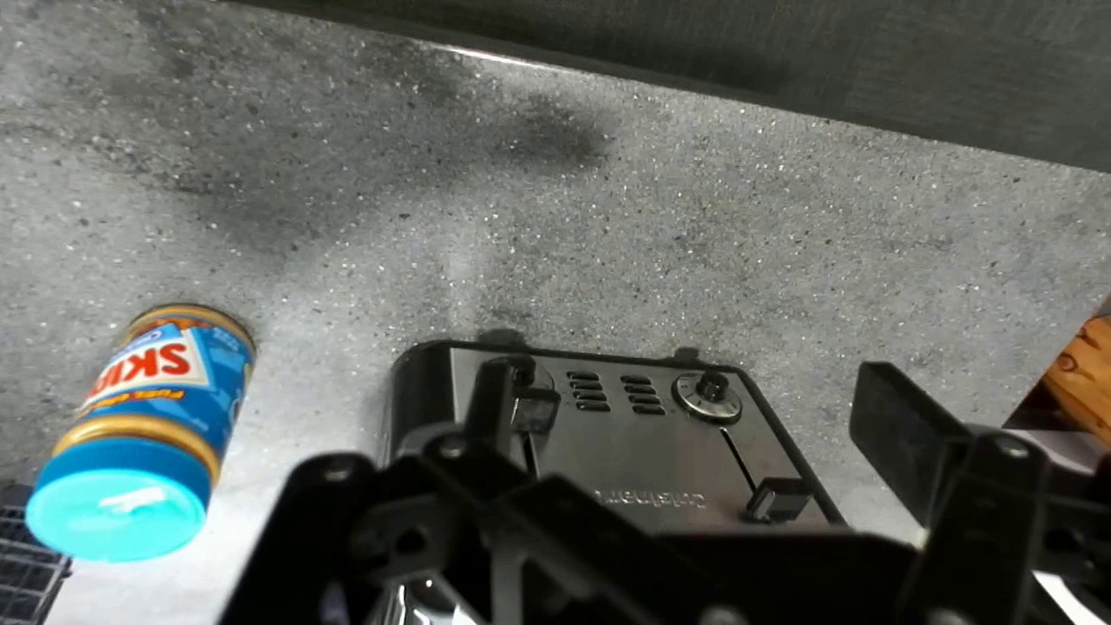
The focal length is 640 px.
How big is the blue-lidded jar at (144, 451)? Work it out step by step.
Actual size: about 14.6 cm
Opposite edges: (91, 559), (215, 311)
Size in pixels = sqrt((215 - 91)^2 + (559 - 311)^2) = 277 px
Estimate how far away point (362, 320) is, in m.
0.425
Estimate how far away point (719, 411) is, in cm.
44.6
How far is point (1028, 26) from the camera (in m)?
1.171
